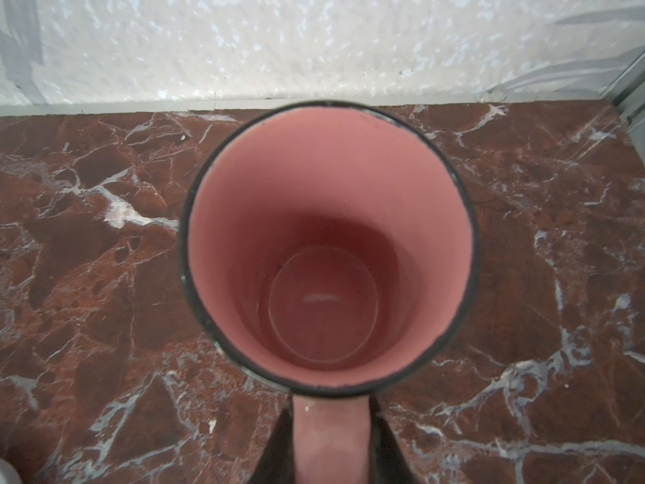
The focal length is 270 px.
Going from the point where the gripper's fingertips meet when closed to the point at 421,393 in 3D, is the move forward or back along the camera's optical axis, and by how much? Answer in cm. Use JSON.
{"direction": "forward", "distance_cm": 7.3}

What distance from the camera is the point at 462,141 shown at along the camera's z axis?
9.32 inches

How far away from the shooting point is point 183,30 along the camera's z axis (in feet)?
0.772

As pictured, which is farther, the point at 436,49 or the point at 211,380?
the point at 436,49

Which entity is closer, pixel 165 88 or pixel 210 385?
pixel 210 385

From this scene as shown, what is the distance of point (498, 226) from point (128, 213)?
290mm

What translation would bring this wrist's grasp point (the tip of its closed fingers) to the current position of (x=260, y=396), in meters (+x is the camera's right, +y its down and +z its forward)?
(-0.039, 0.038, 0.075)

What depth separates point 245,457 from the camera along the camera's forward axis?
158mm

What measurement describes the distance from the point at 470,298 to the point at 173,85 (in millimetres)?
327

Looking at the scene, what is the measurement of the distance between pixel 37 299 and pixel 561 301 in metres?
0.368

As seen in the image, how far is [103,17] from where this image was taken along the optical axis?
0.746 ft

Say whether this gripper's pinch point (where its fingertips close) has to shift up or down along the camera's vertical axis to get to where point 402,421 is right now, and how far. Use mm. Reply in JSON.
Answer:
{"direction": "down", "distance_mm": 50}

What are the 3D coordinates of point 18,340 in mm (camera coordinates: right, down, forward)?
(-205, 62, 186)

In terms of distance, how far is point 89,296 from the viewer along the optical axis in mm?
196

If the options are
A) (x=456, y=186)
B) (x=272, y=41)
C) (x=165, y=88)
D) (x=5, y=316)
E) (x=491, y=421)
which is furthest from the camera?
(x=165, y=88)

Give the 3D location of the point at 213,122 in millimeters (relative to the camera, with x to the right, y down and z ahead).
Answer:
(-100, -102, 252)

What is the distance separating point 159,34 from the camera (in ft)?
0.783

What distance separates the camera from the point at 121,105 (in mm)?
273

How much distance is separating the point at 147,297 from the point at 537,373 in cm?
26.4

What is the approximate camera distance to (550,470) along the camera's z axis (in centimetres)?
15.1

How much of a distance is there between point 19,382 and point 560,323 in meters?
0.355

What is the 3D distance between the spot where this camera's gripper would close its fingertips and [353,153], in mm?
77

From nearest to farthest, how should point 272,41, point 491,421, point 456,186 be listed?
point 456,186 → point 491,421 → point 272,41

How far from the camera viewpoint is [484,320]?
0.597 ft

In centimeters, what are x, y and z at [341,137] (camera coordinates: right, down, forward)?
(0.6, -2.8, 7.9)

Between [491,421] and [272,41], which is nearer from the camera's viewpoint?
[491,421]

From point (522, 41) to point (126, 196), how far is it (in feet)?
1.201
